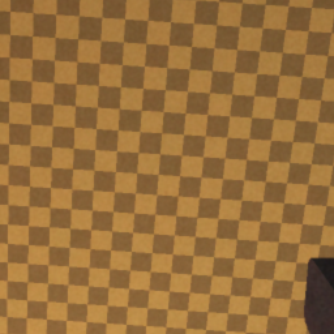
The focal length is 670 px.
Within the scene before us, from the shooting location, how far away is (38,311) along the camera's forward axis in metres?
0.29

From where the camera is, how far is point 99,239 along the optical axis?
278 mm

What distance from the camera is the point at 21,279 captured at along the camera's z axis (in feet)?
0.93

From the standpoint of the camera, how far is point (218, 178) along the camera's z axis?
0.893ft
